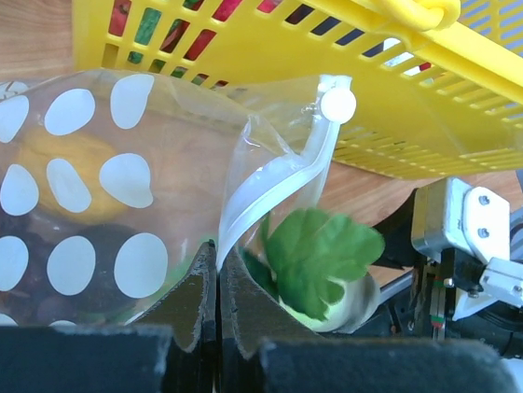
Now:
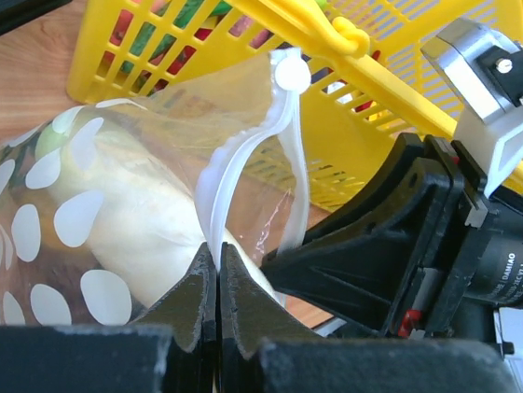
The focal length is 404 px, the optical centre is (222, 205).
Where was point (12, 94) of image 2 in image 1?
[10, 60]
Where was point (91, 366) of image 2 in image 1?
on the gripper
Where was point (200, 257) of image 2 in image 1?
on the gripper
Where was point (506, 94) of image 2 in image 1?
out of view
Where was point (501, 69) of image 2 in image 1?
out of view
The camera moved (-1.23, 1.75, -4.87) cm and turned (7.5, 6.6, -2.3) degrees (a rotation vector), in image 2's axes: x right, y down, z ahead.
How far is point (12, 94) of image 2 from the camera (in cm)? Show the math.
Same point in image 1: (10, 60)
Lens distortion: small
With the camera's turn undone = (10, 60) rotated by (-7.5, -6.6, 2.3) degrees = (-38, 100)
Shift in x = -38 - 12 = -50 px
Pixels from centre = -38 - 222 = -260 px
Depth = (focal length * move right - pixels from centre * move ahead) / shift = (404 * (-1.23) - (-260) * (-4.87)) / (-50) = (-496.92 - 1266.2) / (-50) = -1763.12 / (-50) = 35.3 cm
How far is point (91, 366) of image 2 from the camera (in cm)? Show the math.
Same point in image 1: it moves with the camera, so can't triangulate
Estimated depth: about 3.2 cm
